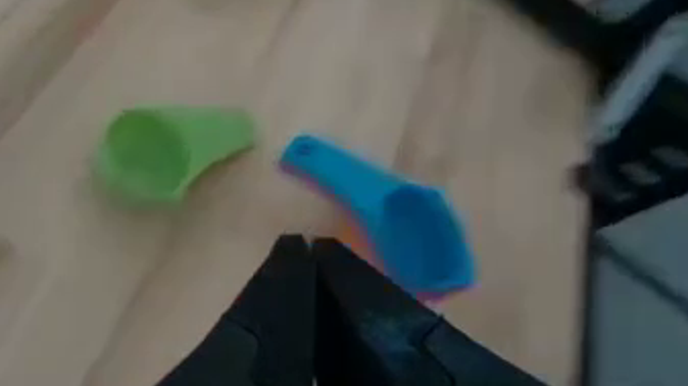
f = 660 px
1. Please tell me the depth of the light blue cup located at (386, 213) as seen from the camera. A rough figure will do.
0.44 meters
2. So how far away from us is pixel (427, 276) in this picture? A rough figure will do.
0.45 meters
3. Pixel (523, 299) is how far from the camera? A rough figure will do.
0.56 meters
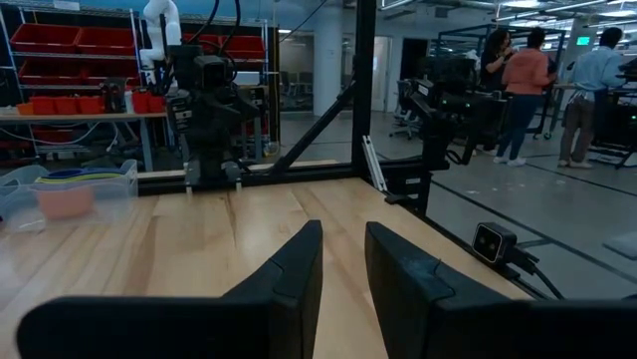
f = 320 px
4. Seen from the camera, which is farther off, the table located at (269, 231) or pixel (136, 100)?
Pixel (136, 100)
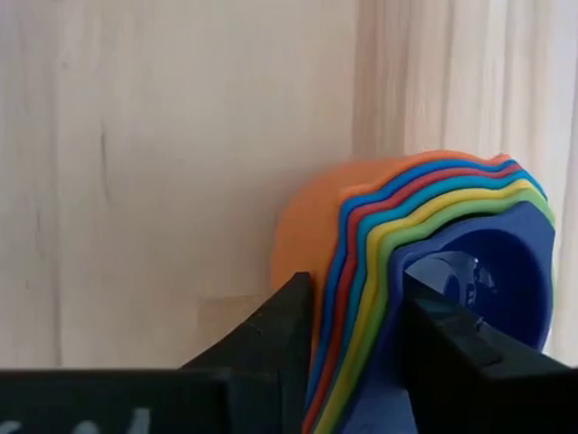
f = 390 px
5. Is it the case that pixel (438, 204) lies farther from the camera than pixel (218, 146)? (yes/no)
No
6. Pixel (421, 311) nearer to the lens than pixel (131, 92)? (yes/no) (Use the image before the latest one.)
Yes
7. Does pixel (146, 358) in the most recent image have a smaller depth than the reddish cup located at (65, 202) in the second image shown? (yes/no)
Yes
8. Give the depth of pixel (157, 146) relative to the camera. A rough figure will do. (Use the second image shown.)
3.55 meters
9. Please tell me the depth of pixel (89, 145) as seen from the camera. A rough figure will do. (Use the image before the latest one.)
3.34 meters
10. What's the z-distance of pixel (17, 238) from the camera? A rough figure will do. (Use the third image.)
0.13 meters
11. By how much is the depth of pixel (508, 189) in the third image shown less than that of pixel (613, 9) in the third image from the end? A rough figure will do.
0.68 meters
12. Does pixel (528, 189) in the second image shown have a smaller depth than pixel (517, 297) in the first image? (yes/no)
No
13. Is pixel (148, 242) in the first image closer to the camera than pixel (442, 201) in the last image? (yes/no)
No
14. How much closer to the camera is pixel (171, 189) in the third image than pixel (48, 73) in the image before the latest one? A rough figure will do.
3.46 meters
